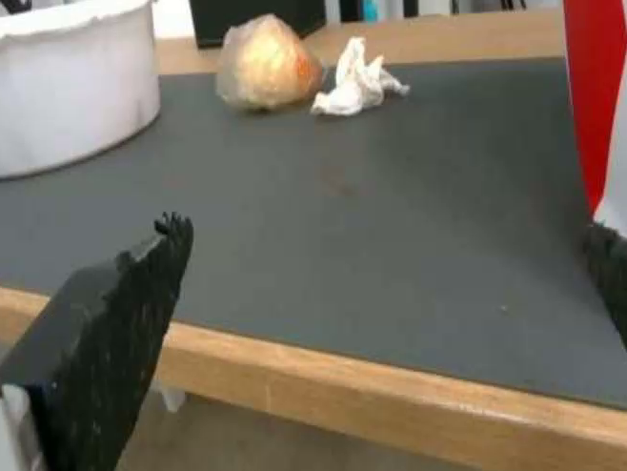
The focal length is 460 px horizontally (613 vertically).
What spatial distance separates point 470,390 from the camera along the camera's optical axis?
0.590ft

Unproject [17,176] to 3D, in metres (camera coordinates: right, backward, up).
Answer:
(-0.264, -0.432, 0.039)

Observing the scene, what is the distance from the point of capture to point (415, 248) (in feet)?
0.83

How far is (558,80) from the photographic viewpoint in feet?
1.36

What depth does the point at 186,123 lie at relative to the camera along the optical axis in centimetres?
48.1

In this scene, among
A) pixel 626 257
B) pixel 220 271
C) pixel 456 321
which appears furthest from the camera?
pixel 220 271

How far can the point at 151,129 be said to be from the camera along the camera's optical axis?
1.579ft

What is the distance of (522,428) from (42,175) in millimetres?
422

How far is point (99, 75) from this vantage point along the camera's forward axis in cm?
42.4

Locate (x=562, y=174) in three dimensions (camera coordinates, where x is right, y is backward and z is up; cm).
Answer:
(15.9, -28.4, 2.9)

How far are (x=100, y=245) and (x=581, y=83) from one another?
0.29 metres

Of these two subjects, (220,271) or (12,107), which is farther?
(12,107)

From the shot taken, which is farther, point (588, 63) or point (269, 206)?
point (269, 206)

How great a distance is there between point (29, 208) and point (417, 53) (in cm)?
43.2

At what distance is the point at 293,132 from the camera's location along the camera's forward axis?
0.42 meters

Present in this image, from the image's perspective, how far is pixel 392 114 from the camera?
0.41m

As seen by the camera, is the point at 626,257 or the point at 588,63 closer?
the point at 626,257

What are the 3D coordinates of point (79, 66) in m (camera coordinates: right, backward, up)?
(-0.199, -0.409, 0.109)

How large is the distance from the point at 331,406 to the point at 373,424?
1.9 cm

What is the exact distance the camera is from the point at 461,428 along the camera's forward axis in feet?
0.58

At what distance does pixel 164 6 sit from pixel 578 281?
38.41 inches

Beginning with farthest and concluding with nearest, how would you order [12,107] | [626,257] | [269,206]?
[12,107] → [269,206] → [626,257]

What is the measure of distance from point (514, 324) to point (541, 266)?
3.9 centimetres
